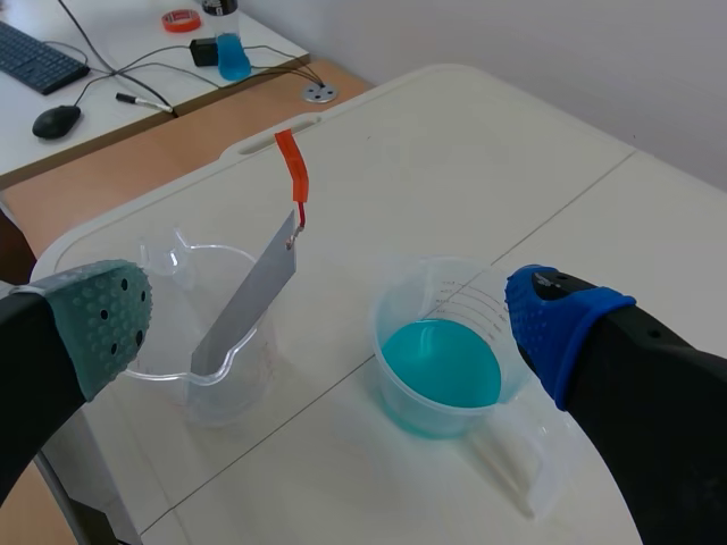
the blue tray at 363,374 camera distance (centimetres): blue tray not found
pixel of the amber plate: not in the image
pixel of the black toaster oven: not in this picture
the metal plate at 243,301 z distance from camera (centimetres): 24.8
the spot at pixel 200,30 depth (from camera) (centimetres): 106.5
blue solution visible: true
